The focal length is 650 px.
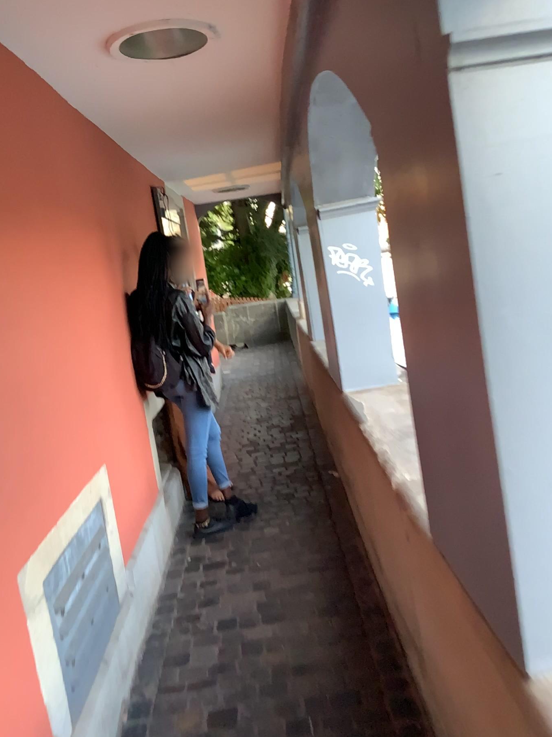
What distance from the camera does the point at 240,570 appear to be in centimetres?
312

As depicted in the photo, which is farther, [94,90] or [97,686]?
[94,90]

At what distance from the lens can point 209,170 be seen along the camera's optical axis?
492cm

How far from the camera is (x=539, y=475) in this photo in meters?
0.98

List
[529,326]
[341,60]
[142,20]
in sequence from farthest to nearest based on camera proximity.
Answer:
[142,20] → [341,60] → [529,326]

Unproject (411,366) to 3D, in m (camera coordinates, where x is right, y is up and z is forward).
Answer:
(0.30, 0.01, 1.42)

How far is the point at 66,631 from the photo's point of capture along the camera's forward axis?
6.13 feet

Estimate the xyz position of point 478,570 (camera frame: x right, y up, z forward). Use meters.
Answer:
(0.37, -0.37, 1.18)

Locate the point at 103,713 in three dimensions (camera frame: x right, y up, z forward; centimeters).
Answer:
(-54, -108, 206)

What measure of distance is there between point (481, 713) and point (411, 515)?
2.23ft

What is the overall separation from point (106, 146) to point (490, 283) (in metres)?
2.84

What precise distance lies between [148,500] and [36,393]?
5.04 ft

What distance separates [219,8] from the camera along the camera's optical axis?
6.50ft

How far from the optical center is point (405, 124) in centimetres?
112

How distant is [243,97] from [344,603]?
88.3 inches

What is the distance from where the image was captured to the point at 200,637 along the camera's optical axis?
2592 millimetres

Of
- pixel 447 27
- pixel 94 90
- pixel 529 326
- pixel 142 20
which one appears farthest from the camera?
pixel 94 90

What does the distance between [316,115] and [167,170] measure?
225 centimetres

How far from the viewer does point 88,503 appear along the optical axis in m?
2.17

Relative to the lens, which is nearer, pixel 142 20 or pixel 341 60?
pixel 341 60

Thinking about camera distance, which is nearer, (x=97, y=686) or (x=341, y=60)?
(x=341, y=60)

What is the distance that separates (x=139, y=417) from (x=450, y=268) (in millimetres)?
2425

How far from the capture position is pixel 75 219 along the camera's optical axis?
8.20 ft
